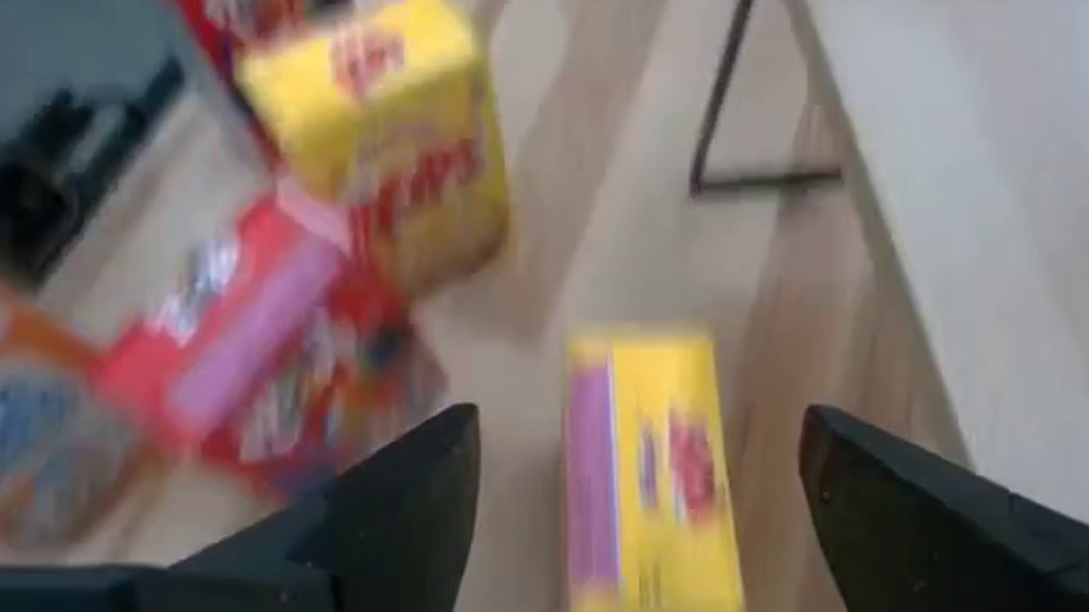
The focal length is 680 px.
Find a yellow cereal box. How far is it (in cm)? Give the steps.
Location: (659, 486)
Edge pixels: (567, 488), (729, 485)
Size in the image = sqrt((729 - 567)^2 + (488 - 485)^2) = 162 px
Actual size: about 4.0 cm
Depth = focal length * actual size / size in the image = 680 * 4.0 / 162 = 16.8 cm
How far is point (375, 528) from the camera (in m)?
0.065
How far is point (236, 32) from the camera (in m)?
0.271
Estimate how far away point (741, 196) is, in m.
0.330
